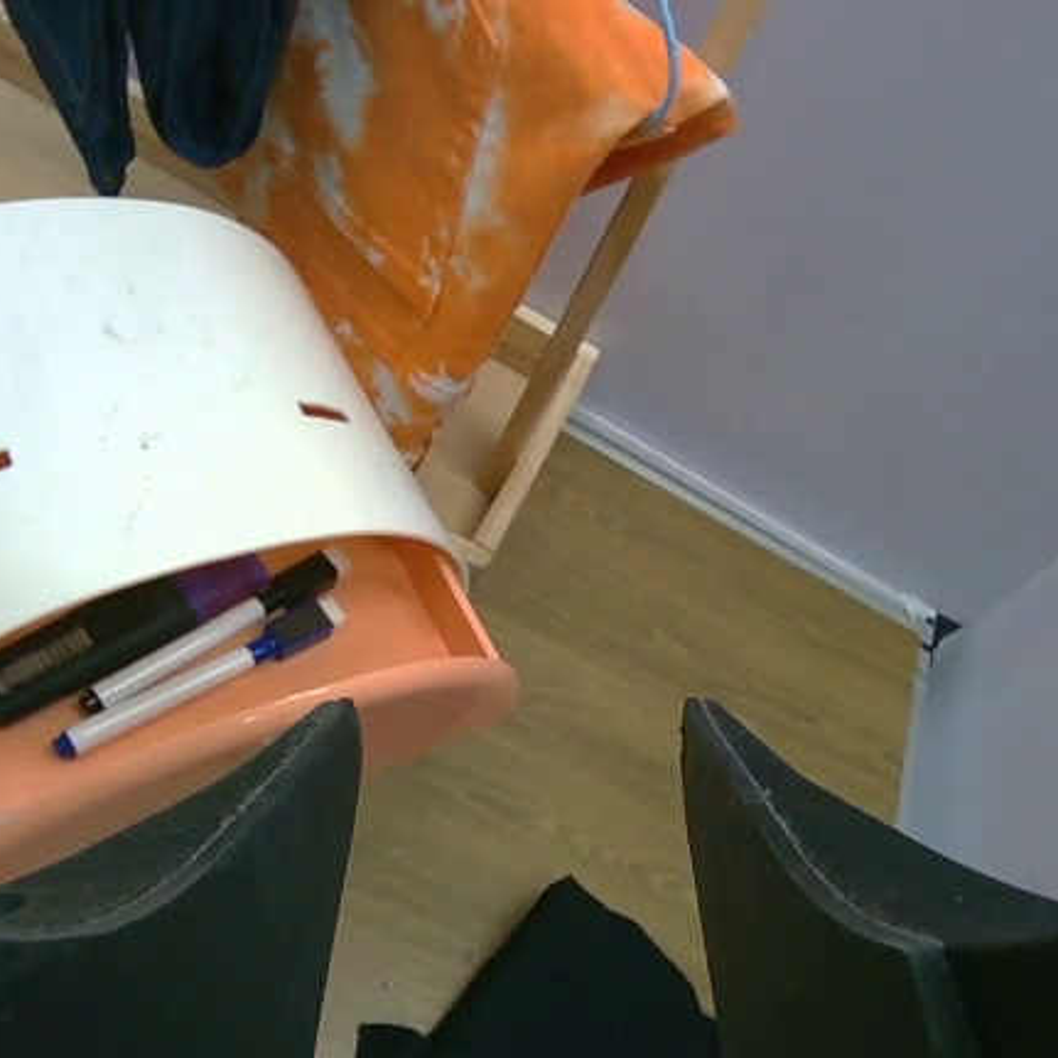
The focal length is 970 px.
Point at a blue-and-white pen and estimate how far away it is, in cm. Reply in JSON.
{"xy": [300, 627], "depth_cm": 36.1}
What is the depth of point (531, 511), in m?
0.686
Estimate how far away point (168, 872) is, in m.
0.084
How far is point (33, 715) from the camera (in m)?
0.319
